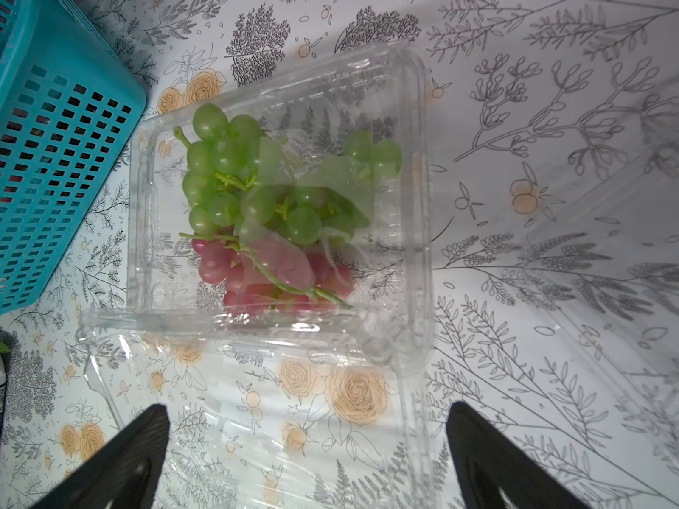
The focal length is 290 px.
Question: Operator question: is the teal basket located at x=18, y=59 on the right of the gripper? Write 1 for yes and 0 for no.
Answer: 0

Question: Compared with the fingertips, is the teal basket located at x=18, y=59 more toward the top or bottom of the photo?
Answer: top

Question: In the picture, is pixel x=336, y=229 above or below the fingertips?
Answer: above

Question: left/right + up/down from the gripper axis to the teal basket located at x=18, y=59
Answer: left: 173 millimetres, then up: 110 millimetres

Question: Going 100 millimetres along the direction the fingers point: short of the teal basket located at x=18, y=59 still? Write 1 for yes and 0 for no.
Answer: 1

